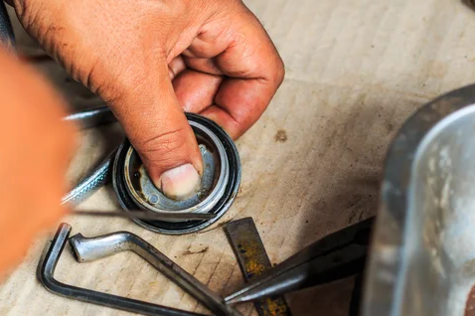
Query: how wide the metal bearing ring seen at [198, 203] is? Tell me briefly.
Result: 58 millimeters or so.
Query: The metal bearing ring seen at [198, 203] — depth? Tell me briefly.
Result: Maybe 444 millimeters.
